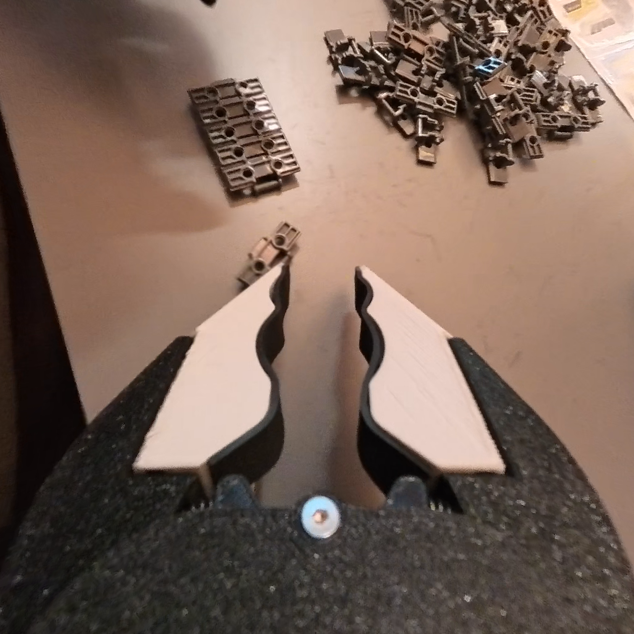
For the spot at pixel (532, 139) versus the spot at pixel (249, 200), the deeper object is the spot at pixel (532, 139).
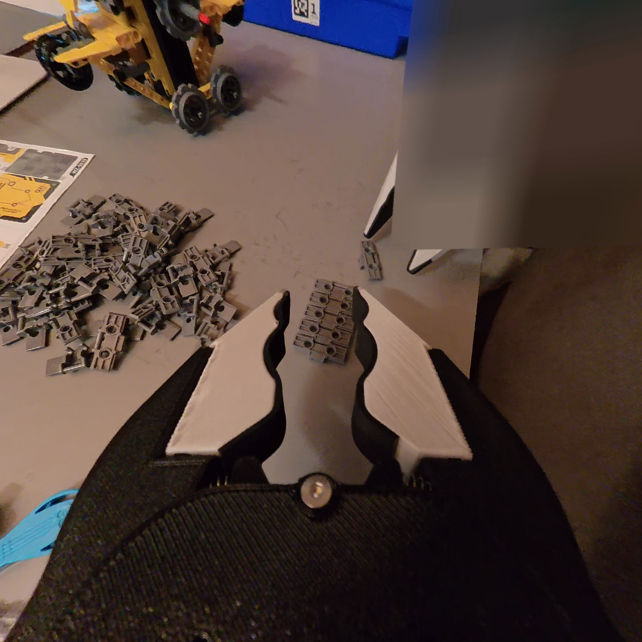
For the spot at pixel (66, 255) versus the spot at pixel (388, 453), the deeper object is the spot at pixel (66, 255).
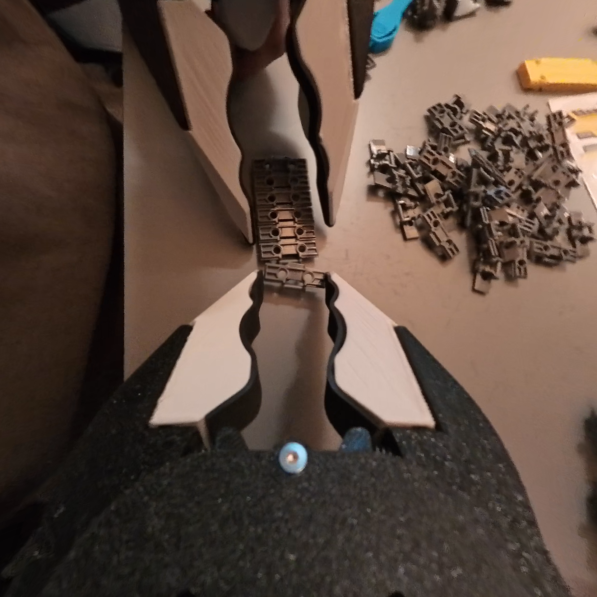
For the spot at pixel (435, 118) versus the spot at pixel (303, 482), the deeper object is the spot at pixel (435, 118).
